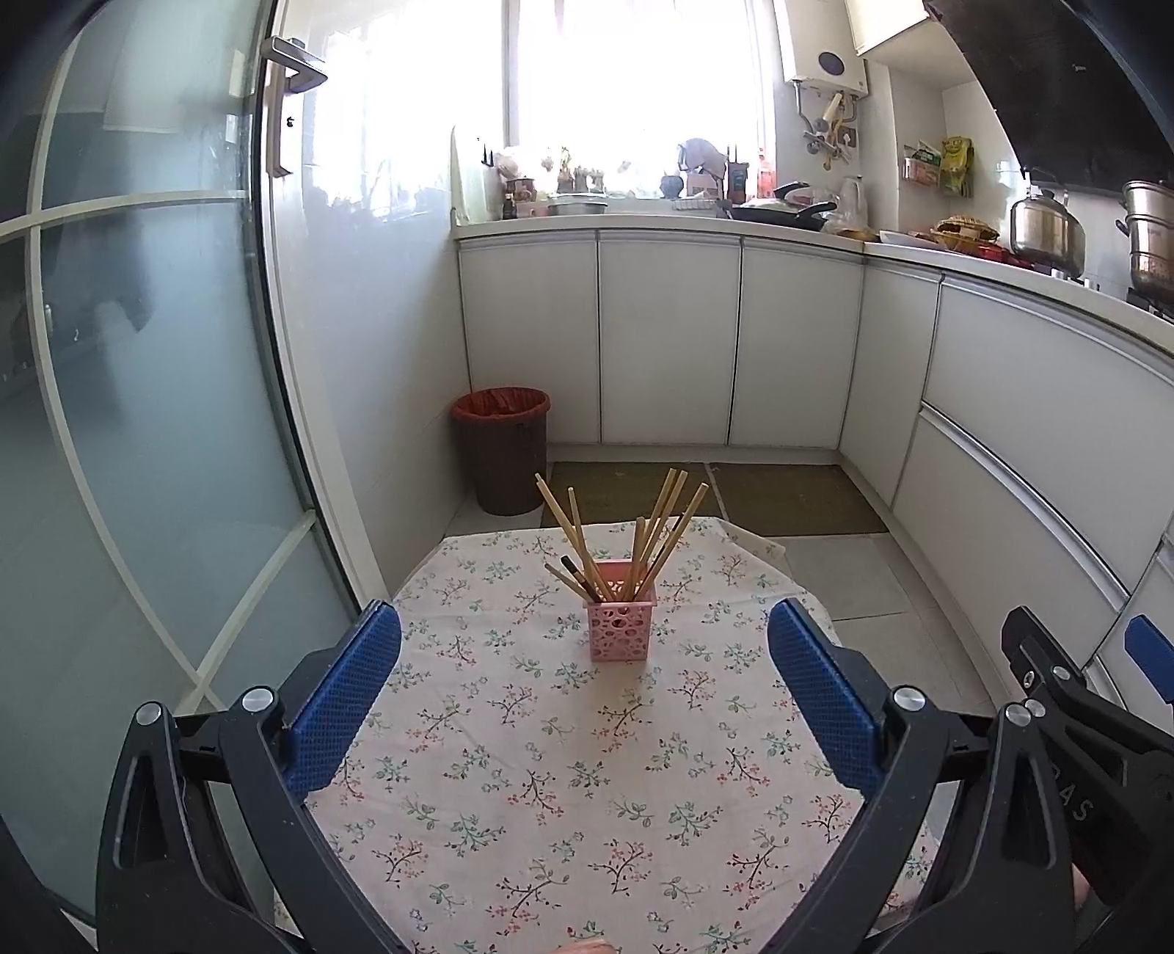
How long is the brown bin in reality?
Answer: 37.1 centimetres.
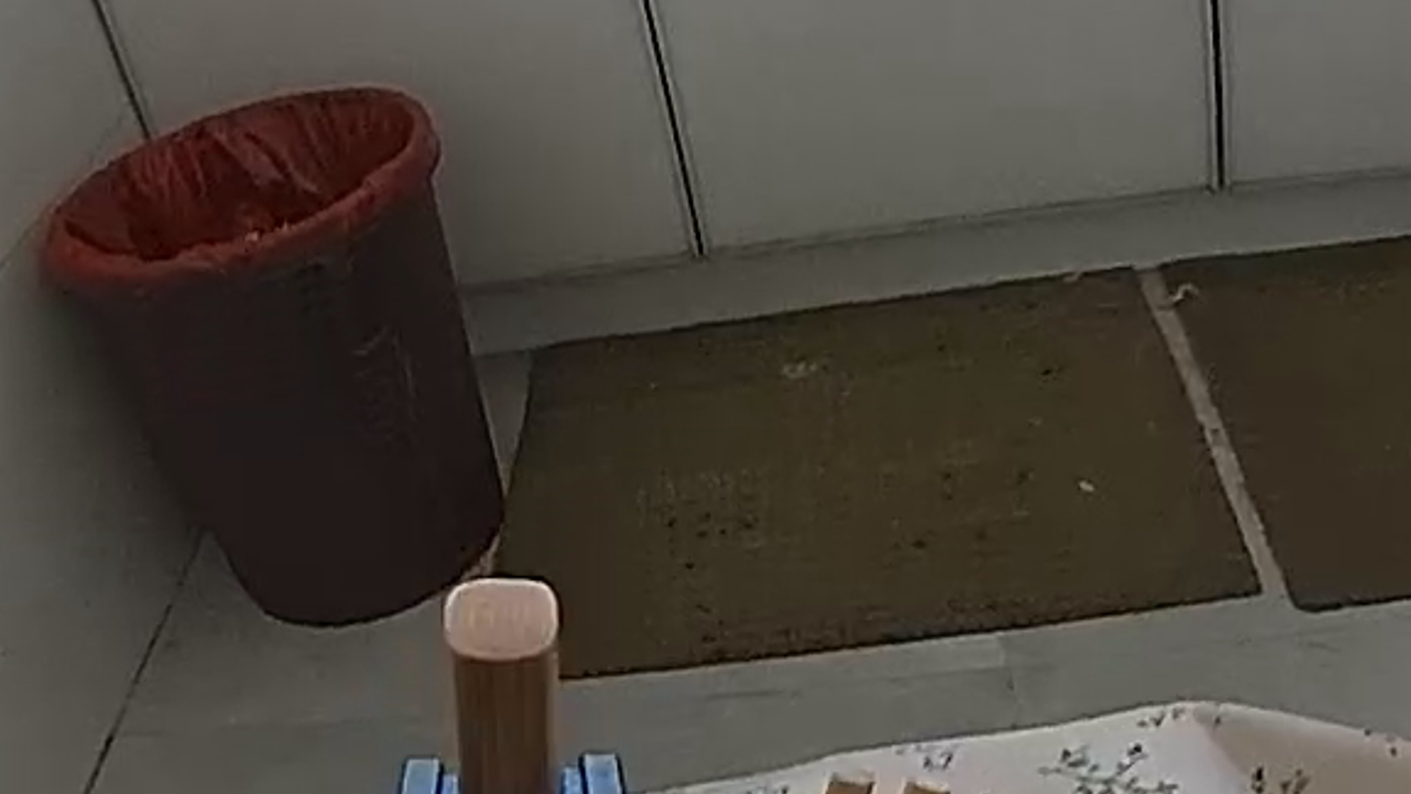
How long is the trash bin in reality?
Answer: 36.8 centimetres.
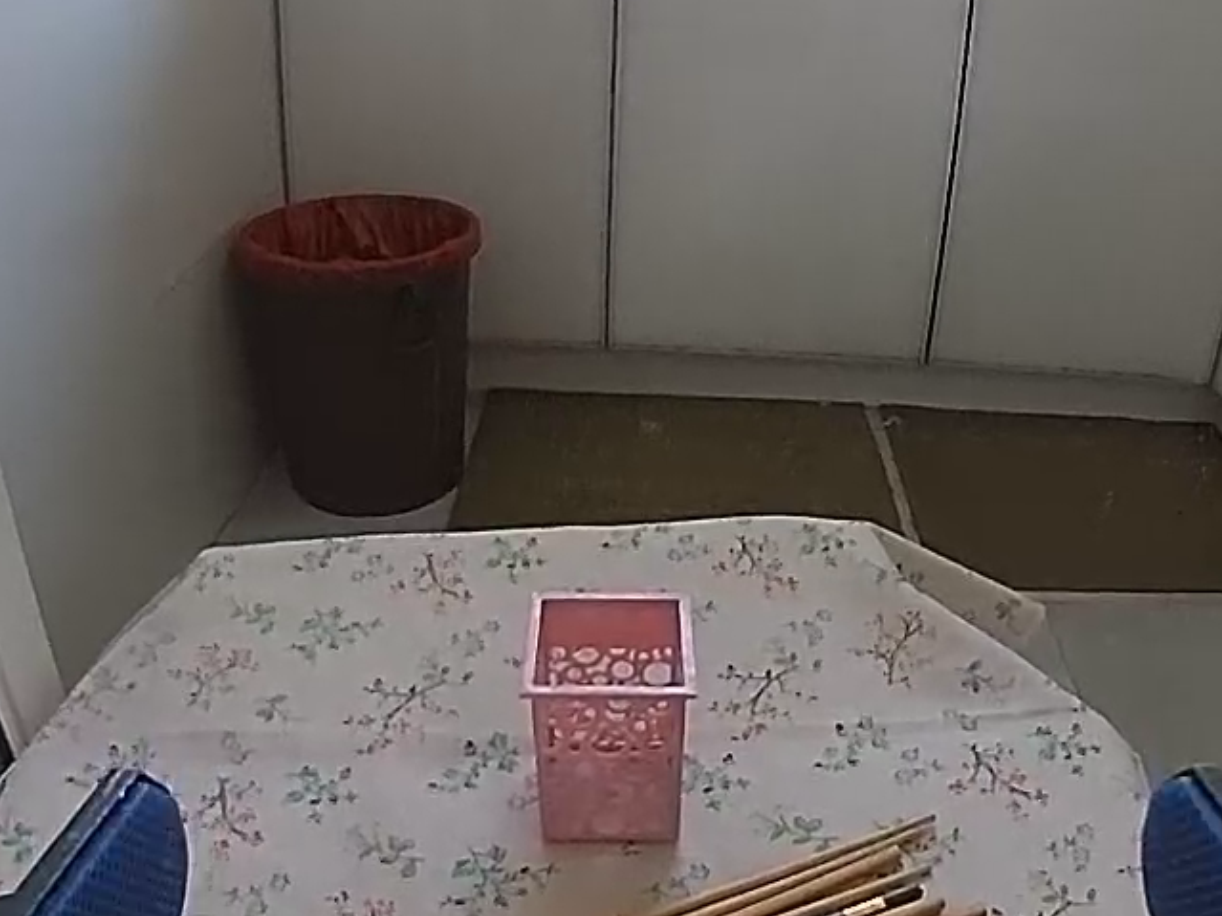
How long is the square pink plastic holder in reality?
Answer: 12.1 centimetres.
